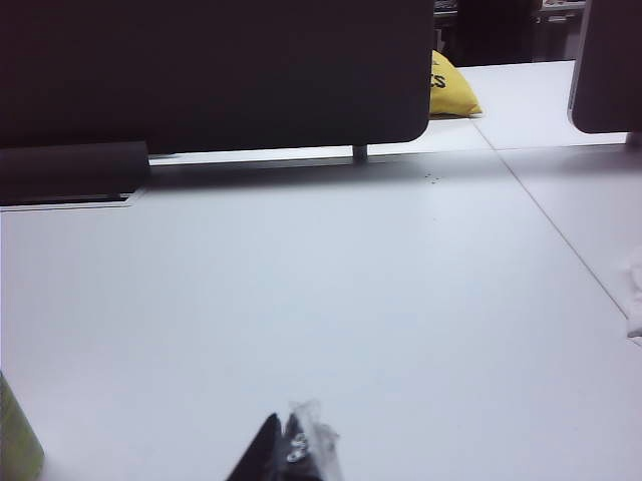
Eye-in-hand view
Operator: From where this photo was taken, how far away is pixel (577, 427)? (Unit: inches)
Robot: ~10.4 in
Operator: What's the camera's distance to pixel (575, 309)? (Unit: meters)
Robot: ~0.357 m
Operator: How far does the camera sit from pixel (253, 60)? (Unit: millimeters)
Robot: ~610 mm
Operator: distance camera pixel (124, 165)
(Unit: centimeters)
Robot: ~67.6 cm
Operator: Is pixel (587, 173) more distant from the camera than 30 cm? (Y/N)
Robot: Y
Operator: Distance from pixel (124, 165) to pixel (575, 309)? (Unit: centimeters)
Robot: ~60.8 cm
